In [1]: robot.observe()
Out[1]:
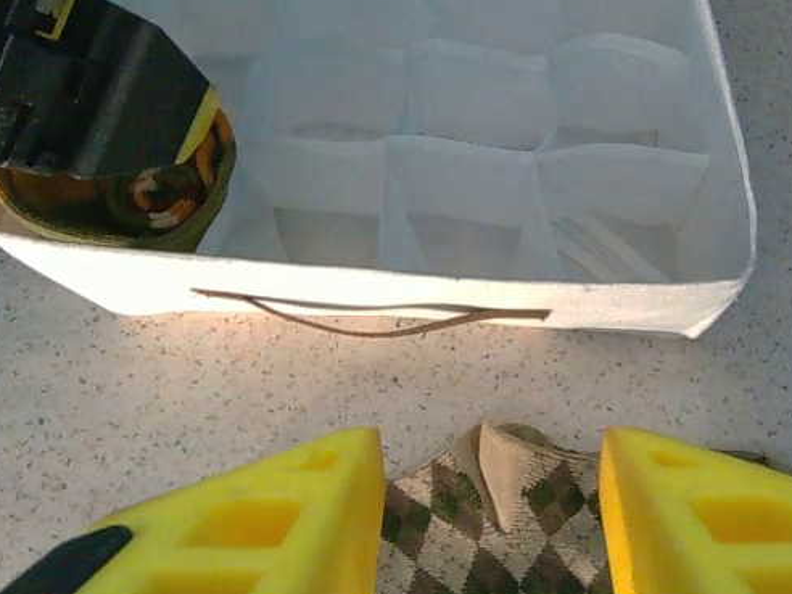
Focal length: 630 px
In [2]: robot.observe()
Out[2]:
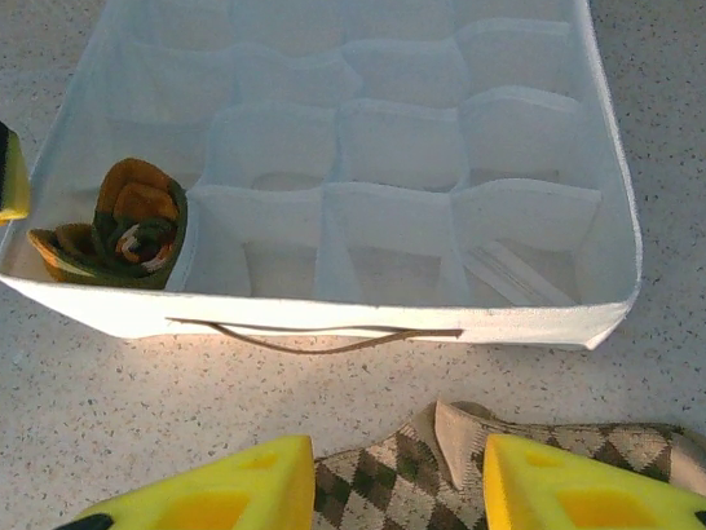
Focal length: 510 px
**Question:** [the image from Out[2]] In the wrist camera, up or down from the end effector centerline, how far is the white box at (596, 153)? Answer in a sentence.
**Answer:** The gripper-frame vertical offset from the gripper line to the white box at (596, 153) comes out to 0.9 cm up.

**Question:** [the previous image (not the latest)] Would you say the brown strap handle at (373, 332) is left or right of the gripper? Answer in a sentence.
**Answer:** Horizontally, the brown strap handle at (373, 332) is offset from the gripper to the left.

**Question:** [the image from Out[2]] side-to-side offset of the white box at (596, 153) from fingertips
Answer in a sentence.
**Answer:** The sideways correction needed to align the end effector with the white box at (596, 153) is 11.0 cm right.

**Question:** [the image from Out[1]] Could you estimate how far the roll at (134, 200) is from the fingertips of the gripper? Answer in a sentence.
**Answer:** The distance separating the roll at (134, 200) from the fingertips is 25.3 cm.

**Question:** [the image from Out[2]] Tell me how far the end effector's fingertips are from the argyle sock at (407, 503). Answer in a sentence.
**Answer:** The gap between the jaw tips and the argyle sock at (407, 503) is about 21.4 cm.

